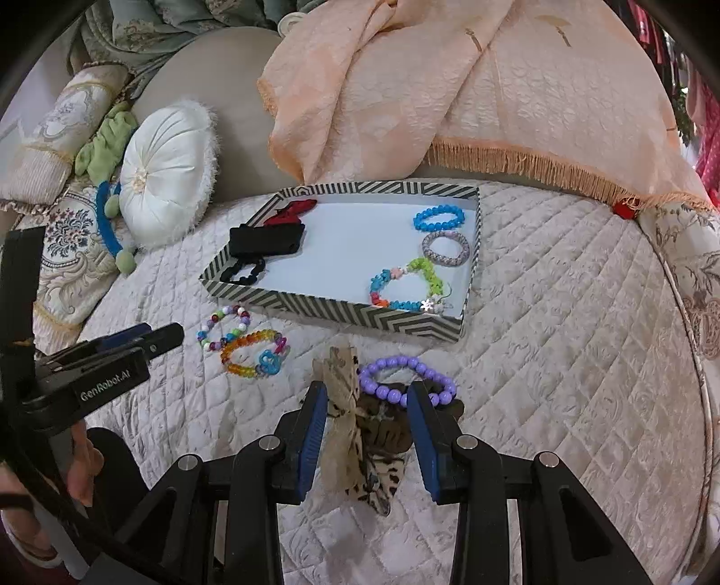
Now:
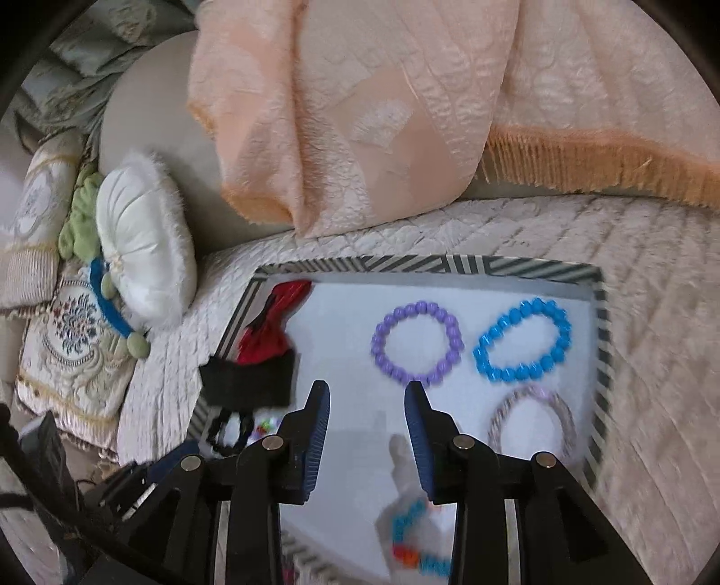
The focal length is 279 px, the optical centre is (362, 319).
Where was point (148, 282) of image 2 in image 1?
[169, 197]
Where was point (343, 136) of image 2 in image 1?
[357, 128]
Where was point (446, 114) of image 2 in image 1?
[414, 125]
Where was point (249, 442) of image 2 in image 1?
[261, 272]
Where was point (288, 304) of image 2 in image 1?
[300, 210]
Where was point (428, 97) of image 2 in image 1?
[408, 116]
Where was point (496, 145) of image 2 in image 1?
[437, 145]
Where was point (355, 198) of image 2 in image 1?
[352, 165]
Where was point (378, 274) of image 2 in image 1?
[362, 195]
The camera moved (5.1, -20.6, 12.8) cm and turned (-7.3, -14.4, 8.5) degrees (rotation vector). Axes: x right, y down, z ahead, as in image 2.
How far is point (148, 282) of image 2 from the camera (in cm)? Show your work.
In image 1: (169, 197)
Lens distortion: too large to triangulate
Depth ≈ 38.9 cm
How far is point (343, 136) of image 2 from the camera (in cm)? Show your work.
In image 1: (357, 128)
Lens distortion: too large to triangulate
Depth ≈ 22.6 cm
